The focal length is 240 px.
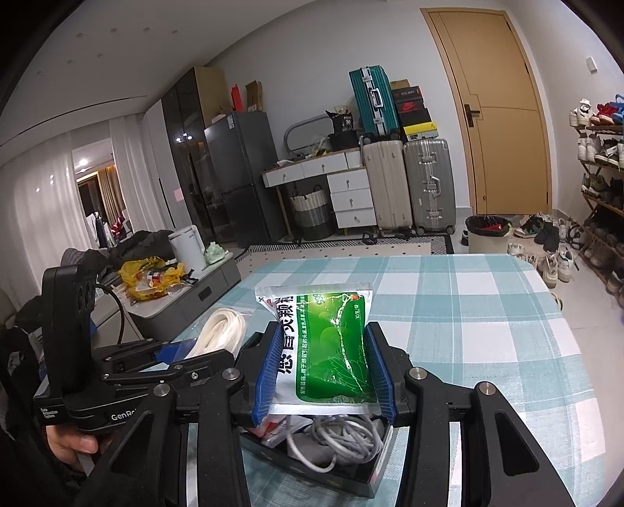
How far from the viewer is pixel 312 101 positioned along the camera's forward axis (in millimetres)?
1968

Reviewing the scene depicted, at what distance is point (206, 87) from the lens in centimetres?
190.7

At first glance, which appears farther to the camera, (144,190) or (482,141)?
(144,190)

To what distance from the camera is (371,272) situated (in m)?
0.503

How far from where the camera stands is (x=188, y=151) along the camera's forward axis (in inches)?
91.74

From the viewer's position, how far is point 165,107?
208.3 centimetres

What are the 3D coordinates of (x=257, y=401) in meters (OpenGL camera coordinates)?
(-0.023, -0.045, -0.070)

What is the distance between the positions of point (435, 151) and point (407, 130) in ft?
0.977

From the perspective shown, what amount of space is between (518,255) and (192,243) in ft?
5.700

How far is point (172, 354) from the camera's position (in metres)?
0.178

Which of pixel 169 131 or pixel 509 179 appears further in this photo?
pixel 169 131

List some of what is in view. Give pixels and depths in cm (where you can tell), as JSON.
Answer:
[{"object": "green pouch", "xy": [331, 347], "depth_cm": 11.4}, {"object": "grey cable", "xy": [339, 433]}, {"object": "bin", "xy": [356, 483]}]

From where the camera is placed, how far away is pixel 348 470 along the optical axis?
4.52 inches

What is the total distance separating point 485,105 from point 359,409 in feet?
8.091

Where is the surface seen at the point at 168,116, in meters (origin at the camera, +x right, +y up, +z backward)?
(-2.029, 2.017, -2.147)

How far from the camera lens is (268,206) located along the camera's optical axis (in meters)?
2.301

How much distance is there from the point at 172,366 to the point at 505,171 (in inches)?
99.54

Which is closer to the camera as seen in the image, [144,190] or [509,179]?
[509,179]
